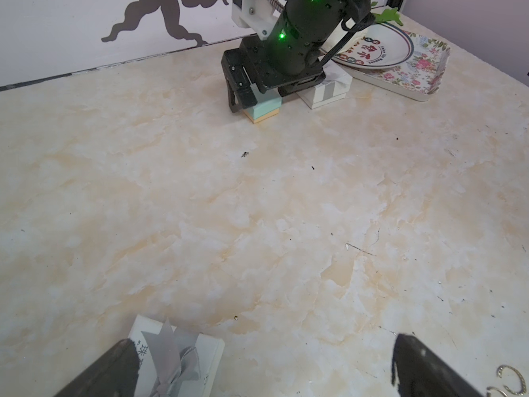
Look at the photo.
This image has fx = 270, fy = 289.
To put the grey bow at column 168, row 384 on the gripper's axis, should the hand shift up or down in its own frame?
Down
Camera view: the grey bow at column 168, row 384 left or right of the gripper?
Left
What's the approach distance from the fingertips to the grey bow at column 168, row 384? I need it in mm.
53mm
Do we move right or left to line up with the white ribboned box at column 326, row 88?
Right
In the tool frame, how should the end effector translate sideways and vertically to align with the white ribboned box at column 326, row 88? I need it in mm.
Right by 101mm, up by 50mm
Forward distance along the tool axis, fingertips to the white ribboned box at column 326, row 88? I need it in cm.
39.2cm
